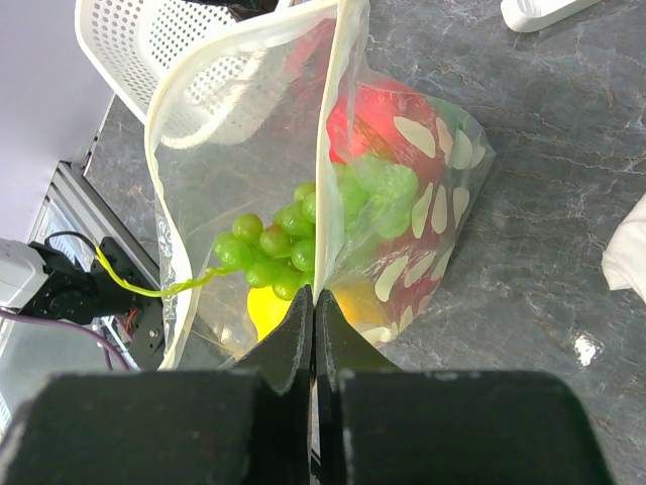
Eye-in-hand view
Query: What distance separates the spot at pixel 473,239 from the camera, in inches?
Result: 13.2 inches
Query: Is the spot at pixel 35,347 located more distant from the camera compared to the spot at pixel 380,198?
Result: Yes
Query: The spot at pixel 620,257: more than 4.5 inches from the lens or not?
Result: Yes
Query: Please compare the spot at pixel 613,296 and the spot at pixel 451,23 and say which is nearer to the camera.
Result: The spot at pixel 613,296
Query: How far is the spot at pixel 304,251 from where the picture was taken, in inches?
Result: 8.8 inches
